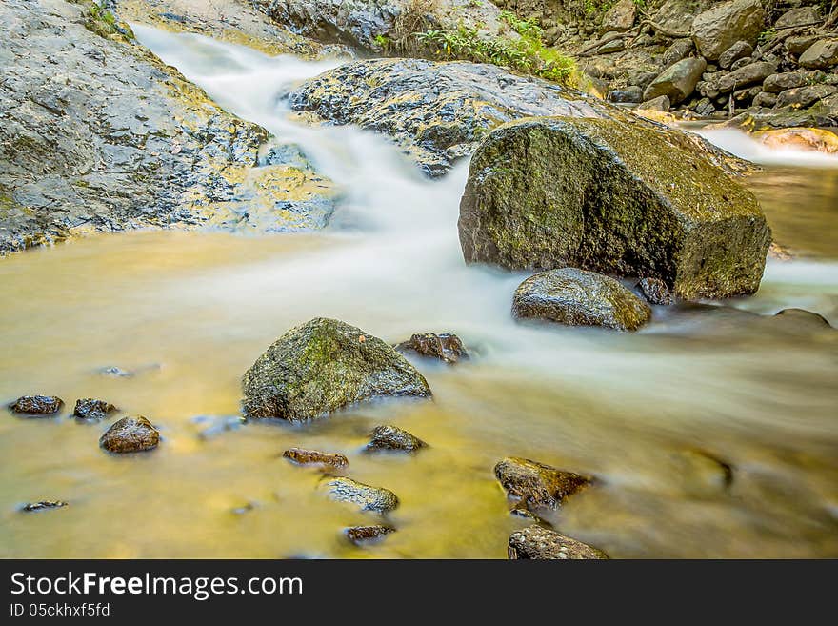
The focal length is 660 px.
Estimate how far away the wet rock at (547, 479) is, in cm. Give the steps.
Edges: (494, 464), (580, 490)
Real size ~ 31.8 cm
Apparent size = sqrt((580 - 494)**2 + (490 - 464)**2) = 90 px
Distance = focal length * real size / apparent size = 660 * 31.8 / 90 = 233.2 cm
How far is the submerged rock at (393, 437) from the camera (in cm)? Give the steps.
Edges: (369, 441), (427, 446)
Real size ~ 23.1 cm
Apparent size = sqrt((427 - 369)**2 + (446 - 441)**2) = 58 px
Distance = focal length * real size / apparent size = 660 * 23.1 / 58 = 262.9 cm
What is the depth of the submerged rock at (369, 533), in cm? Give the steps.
Edges: (344, 535), (396, 529)
Real size ~ 16.3 cm
Apparent size = sqrt((396 - 344)**2 + (535 - 529)**2) = 52 px
Distance = focal length * real size / apparent size = 660 * 16.3 / 52 = 206.9 cm
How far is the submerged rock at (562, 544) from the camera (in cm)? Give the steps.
Edges: (508, 556), (608, 556)
Real size ~ 29.1 cm
Apparent size = 608 - 508 = 100 px
Distance = focal length * real size / apparent size = 660 * 29.1 / 100 = 192.1 cm
